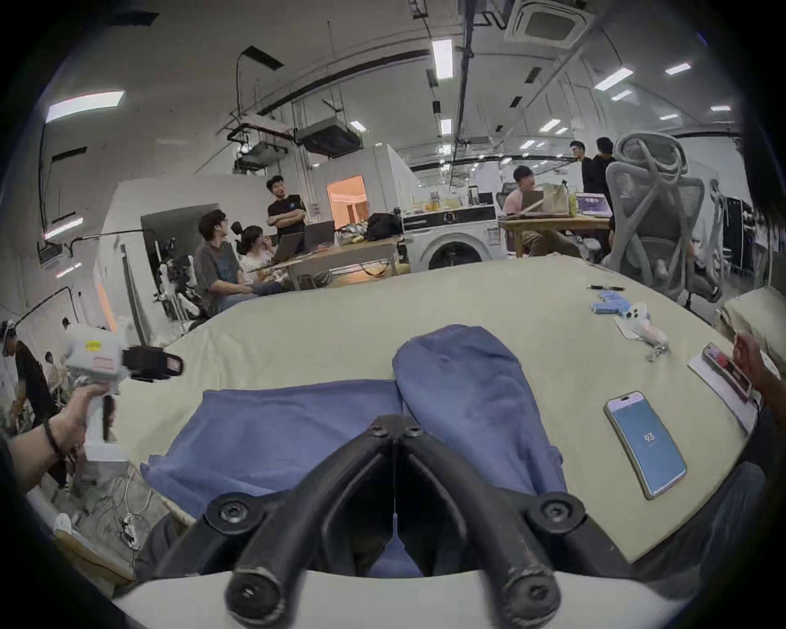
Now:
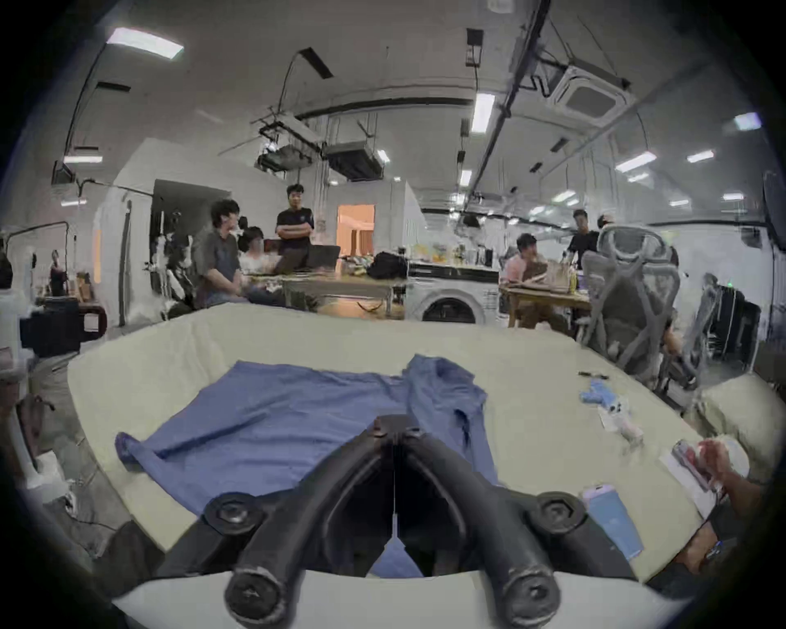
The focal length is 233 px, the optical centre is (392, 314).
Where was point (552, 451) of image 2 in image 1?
[570, 365]
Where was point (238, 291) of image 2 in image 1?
[247, 290]
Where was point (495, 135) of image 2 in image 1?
[464, 78]
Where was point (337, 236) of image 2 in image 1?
[333, 215]
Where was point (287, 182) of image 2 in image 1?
[268, 176]
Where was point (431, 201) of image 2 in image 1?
[418, 158]
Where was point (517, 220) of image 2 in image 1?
[510, 158]
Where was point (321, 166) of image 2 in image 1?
[299, 152]
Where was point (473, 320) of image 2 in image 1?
[479, 258]
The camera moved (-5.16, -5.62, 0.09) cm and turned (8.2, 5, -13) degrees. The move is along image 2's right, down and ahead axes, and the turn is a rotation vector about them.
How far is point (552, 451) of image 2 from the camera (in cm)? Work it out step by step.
Same point in image 1: (570, 365)
Lens distortion: too large to triangulate
Depth by eye ≈ 29.6 cm
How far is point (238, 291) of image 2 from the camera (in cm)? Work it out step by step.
Same point in image 1: (247, 290)
Lens distortion: too large to triangulate
Depth by eye ≈ 147.0 cm
